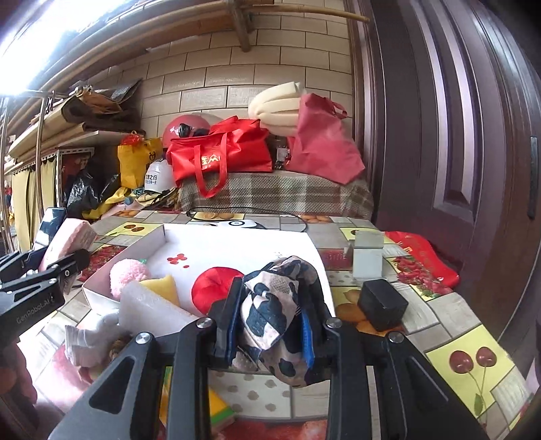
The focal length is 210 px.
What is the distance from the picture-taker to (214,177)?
70.1 cm

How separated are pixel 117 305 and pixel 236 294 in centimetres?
16.9

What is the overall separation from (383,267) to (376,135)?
58.8 cm

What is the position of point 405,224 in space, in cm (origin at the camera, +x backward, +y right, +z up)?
(-69.0, 53.9, 2.0)

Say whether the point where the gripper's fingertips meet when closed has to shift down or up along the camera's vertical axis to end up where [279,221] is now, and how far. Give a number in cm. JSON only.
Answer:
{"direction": "up", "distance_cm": 6.0}

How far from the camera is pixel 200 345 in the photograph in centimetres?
6.3

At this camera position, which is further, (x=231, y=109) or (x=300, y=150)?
(x=231, y=109)

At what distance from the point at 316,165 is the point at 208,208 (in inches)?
15.62

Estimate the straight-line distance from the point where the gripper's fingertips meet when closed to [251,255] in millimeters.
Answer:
242

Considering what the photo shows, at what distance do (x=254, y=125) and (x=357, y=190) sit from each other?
0.421m

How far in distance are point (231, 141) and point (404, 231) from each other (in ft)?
2.412

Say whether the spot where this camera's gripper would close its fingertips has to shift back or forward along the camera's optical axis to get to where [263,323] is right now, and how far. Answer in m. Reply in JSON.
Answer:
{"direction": "back", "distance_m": 0.052}

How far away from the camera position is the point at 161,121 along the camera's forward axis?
37.19 inches

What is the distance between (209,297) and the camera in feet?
0.650

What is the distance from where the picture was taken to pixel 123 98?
765 mm

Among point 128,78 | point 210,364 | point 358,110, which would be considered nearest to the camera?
point 210,364

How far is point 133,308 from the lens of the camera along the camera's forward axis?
0.445 feet

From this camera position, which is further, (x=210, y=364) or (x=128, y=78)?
(x=128, y=78)

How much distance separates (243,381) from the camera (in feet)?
0.484

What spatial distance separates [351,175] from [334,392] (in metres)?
0.670

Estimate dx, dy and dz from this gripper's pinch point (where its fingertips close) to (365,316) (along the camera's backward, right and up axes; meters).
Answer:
(-0.101, 0.122, -0.074)

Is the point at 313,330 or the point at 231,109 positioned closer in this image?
the point at 313,330

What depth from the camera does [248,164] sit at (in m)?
0.709

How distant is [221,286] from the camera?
0.208 metres

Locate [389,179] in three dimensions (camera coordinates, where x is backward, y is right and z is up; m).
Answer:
(-0.649, 0.439, 0.179)

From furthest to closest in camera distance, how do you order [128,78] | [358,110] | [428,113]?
[128,78] → [358,110] → [428,113]

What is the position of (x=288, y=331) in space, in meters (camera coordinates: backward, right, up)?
(-0.080, 0.009, -0.043)
